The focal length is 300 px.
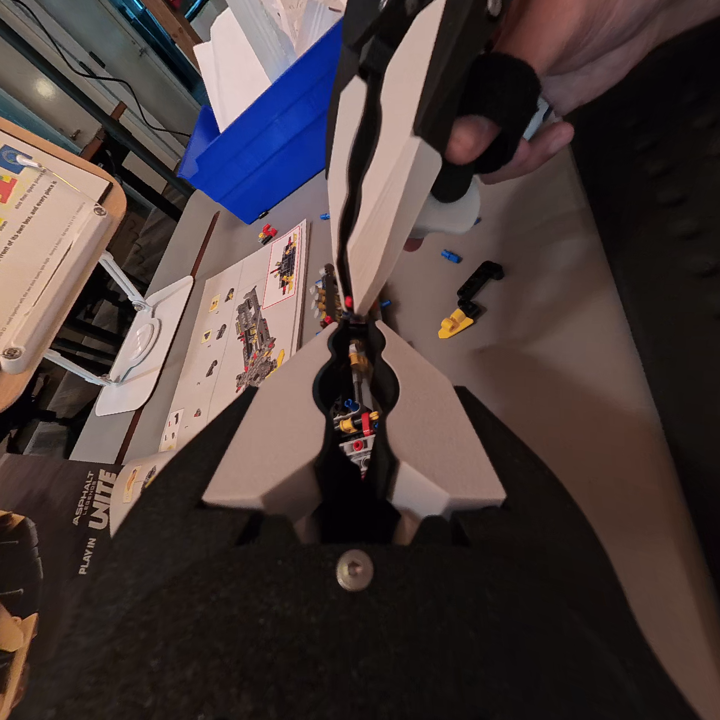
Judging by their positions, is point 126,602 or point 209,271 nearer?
point 126,602

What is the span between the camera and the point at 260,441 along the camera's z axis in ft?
0.25

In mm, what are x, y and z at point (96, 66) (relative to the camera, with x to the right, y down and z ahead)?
(-3033, -3379, 3483)

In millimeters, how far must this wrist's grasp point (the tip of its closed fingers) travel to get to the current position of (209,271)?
407

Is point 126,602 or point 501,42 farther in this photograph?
point 501,42

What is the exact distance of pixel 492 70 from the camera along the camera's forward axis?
0.10 metres

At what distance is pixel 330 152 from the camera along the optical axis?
0.14 m

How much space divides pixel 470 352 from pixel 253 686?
0.602 ft

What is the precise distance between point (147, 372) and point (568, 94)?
515 millimetres

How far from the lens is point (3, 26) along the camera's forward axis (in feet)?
1.51

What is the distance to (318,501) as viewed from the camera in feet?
0.24

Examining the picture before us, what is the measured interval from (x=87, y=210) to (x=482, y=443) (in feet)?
1.67

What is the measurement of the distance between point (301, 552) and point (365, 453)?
0.409ft

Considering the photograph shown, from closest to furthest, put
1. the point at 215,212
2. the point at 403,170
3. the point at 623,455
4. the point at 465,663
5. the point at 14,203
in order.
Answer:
the point at 465,663 → the point at 403,170 → the point at 623,455 → the point at 14,203 → the point at 215,212

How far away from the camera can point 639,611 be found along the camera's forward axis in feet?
0.38

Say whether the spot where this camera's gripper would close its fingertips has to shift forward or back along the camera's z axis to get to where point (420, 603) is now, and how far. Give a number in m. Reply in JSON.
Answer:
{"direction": "back", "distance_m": 0.107}

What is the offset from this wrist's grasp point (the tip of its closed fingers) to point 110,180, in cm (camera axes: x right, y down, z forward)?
(-32.8, -22.2, 24.5)

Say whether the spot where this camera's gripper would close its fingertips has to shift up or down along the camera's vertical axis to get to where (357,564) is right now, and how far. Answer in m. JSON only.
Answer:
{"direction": "down", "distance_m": 0.050}

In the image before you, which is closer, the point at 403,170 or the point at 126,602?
the point at 126,602

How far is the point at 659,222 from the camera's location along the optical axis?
148 mm

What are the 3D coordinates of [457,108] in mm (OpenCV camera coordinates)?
(32, -83, 100)

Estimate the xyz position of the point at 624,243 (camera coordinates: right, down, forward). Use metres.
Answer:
(0.139, -0.061, 0.159)

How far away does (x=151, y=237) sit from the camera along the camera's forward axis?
3294 mm

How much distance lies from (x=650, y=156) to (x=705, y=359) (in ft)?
0.39

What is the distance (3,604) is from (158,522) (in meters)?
0.34

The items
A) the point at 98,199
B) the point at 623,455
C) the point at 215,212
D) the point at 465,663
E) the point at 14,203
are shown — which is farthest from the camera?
the point at 215,212

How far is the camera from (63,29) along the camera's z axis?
3257mm
